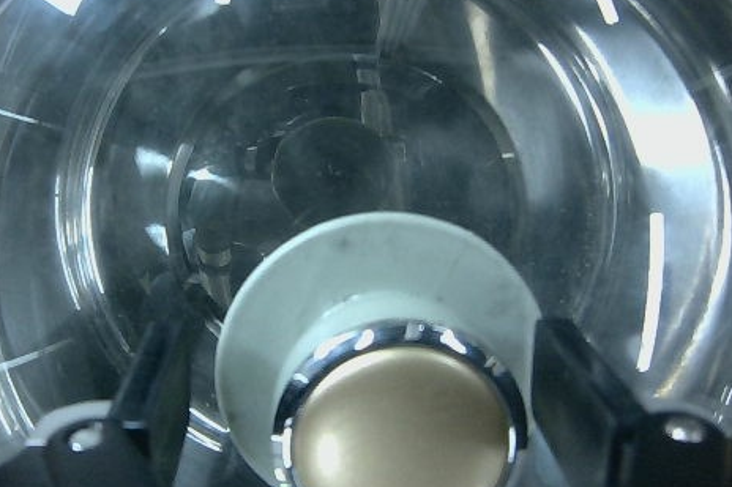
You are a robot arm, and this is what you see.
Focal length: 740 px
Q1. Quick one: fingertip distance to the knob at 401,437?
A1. About 37 millimetres.

